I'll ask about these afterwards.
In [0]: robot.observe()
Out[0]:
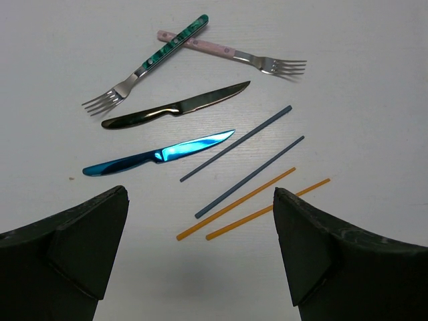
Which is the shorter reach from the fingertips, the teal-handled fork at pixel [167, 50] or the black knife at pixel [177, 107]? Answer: the black knife
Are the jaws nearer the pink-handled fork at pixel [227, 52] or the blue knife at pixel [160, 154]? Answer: the blue knife
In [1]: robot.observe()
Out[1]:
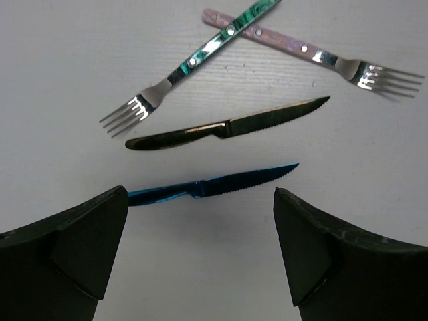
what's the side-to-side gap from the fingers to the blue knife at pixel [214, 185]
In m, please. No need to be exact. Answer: 0.01 meters right
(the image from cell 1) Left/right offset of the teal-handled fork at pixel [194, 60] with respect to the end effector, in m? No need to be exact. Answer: 0.01 meters left
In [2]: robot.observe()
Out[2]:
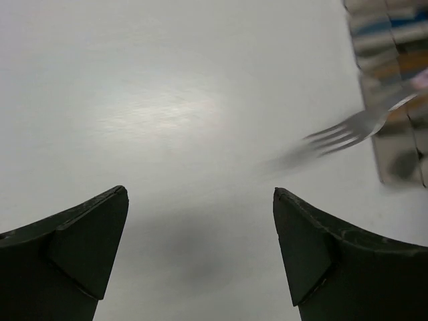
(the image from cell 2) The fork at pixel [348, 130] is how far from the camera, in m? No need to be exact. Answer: 0.34 meters
